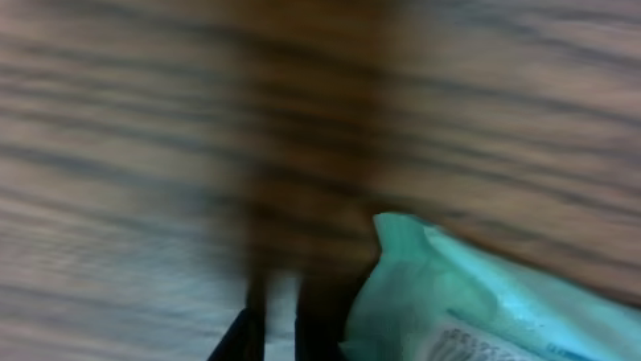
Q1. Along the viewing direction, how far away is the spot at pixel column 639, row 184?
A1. The range from the camera to the spot at pixel column 639, row 184 is 8.4cm.

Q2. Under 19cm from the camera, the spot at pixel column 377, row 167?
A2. Yep.

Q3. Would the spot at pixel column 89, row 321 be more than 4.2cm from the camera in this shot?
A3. Yep.

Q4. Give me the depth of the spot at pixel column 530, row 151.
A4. The spot at pixel column 530, row 151 is at a depth of 8.2cm.

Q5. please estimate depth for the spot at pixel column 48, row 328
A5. The camera sees the spot at pixel column 48, row 328 at a depth of 9.6cm.

